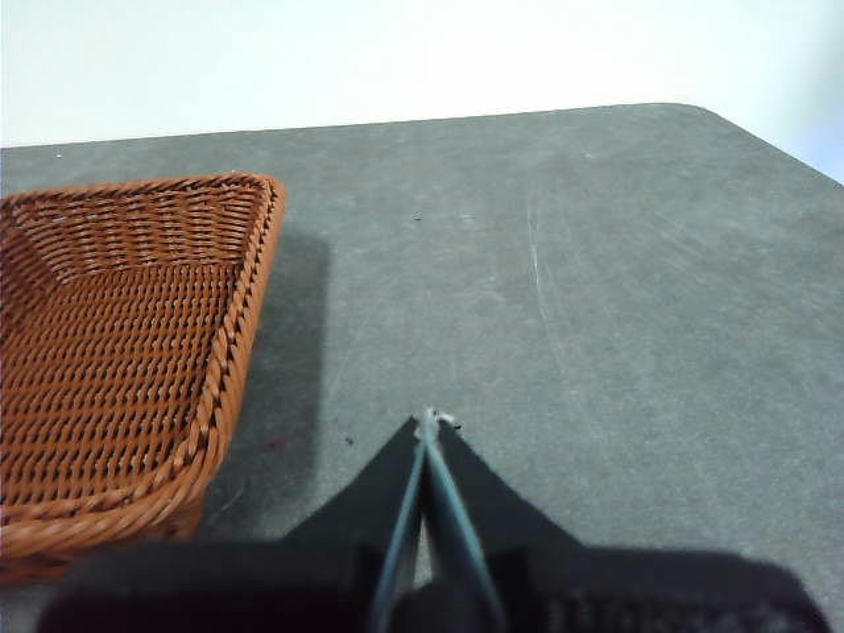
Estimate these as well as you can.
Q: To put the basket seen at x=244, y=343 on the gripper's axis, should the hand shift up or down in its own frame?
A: down
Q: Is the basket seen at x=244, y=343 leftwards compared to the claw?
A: yep
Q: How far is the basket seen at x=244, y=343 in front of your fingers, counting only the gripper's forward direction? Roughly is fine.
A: approx. 0.12 meters
